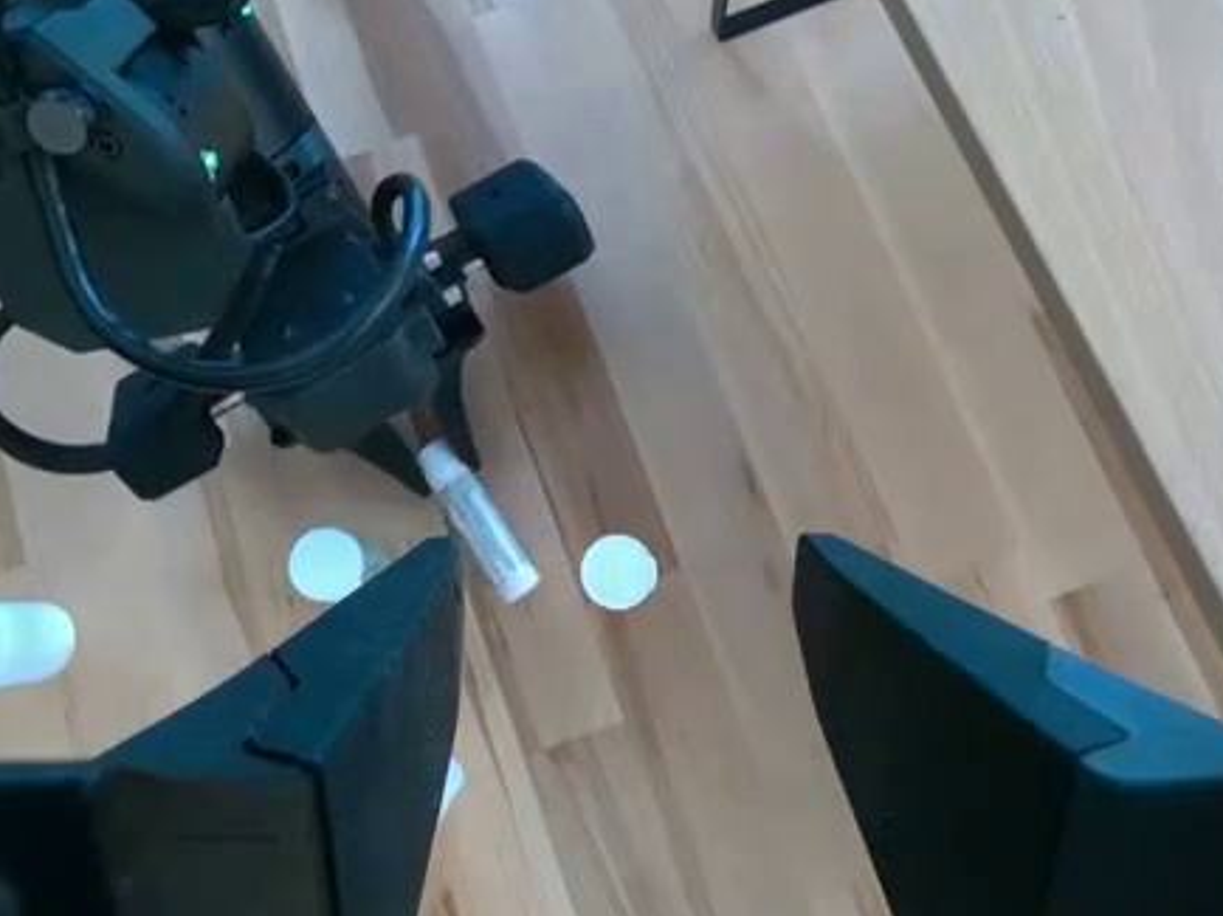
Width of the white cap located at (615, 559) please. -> Best guess: 1.1 in.
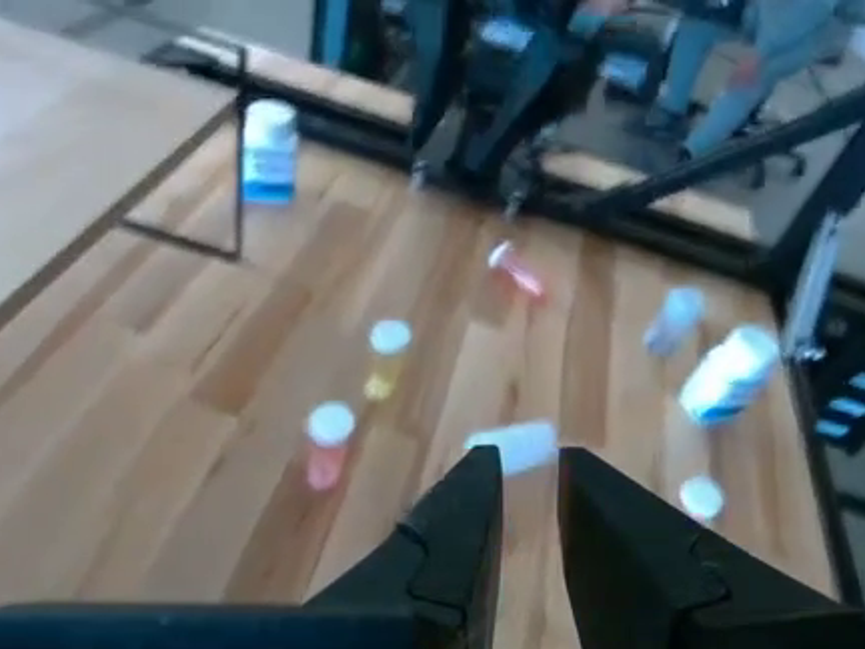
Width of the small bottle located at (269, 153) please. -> Best guess: 1.9 in.
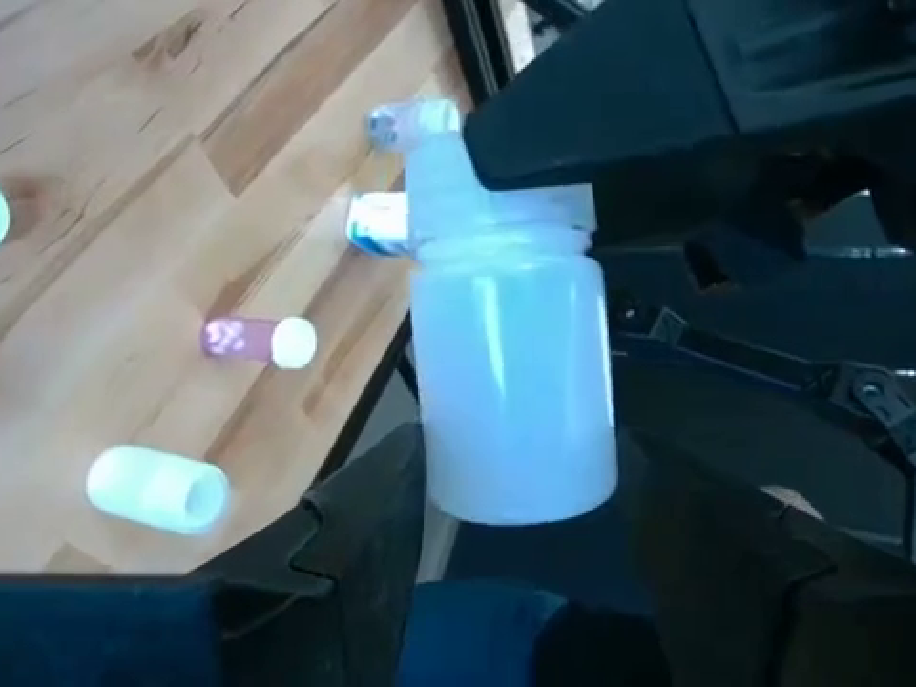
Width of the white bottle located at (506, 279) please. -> Best guess: 1.2 in.
